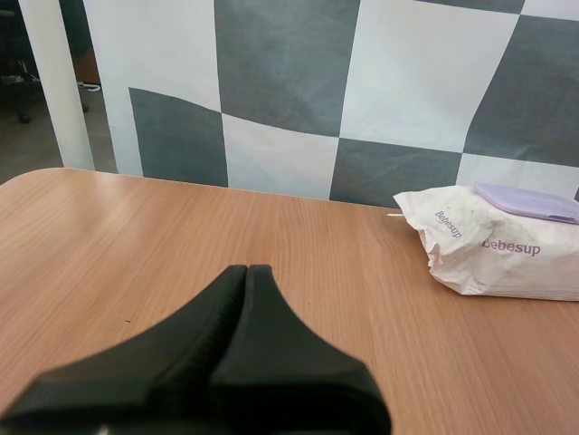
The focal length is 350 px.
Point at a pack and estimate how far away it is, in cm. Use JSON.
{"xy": [498, 253], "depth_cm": 30.9}
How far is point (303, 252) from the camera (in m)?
0.366
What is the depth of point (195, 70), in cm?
42.6
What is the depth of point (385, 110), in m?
0.419
